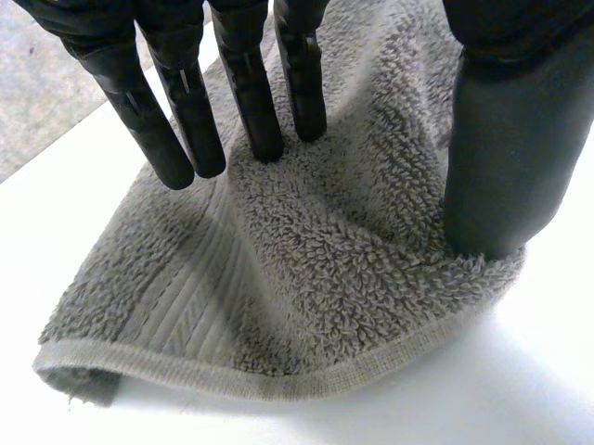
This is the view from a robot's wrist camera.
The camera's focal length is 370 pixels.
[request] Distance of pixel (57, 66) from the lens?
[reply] 0.498 m or so.
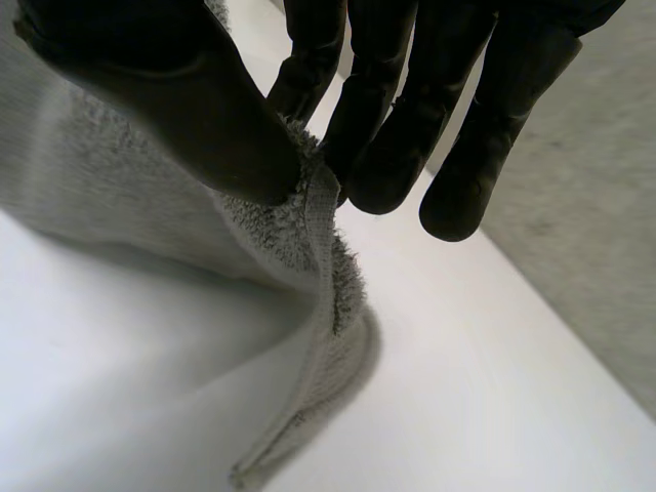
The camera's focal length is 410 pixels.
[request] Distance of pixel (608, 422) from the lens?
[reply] 0.480 m or so.
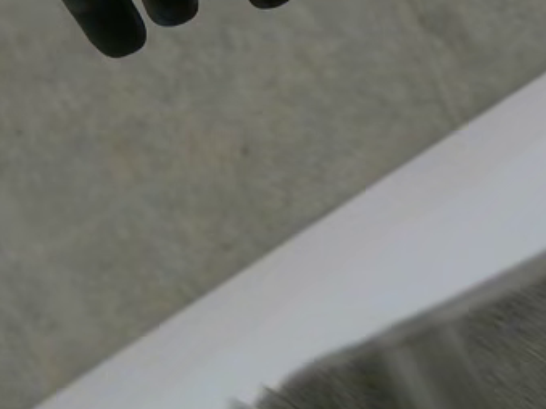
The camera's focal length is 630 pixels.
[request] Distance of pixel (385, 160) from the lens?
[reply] 0.649 m or so.
